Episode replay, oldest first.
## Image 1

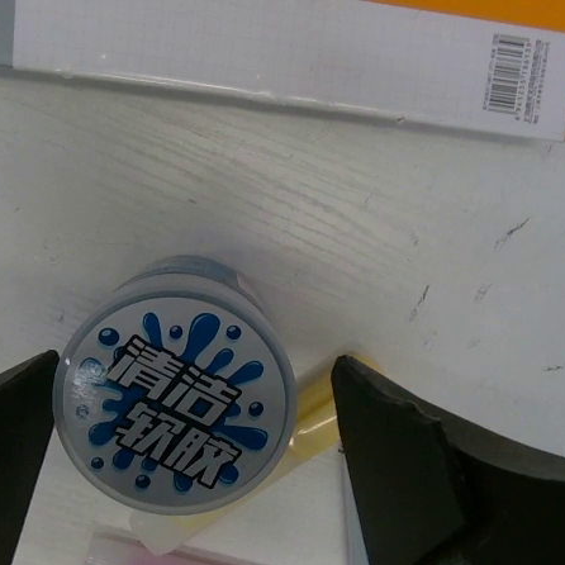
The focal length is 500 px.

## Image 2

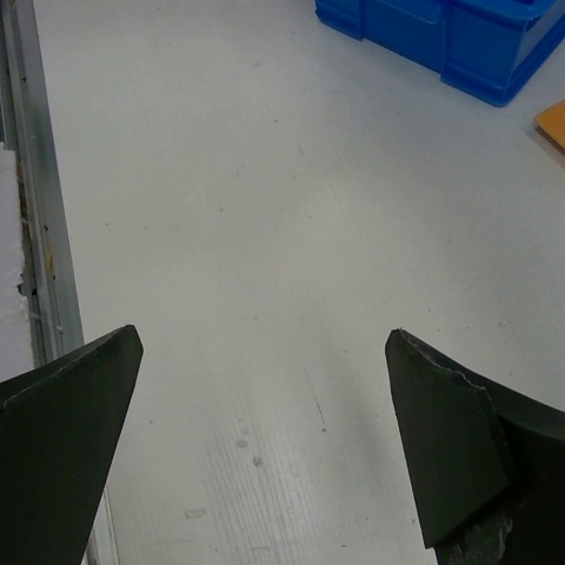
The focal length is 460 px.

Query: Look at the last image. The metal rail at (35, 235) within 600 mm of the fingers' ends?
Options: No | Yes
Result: Yes
